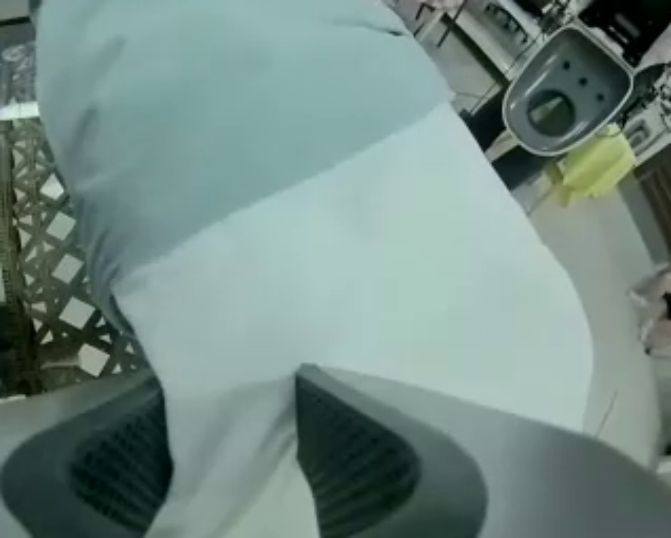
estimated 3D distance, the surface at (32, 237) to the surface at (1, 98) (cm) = 17.7
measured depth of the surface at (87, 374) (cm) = 18.7
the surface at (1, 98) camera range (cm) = 17.8
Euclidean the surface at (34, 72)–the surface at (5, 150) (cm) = 11.5
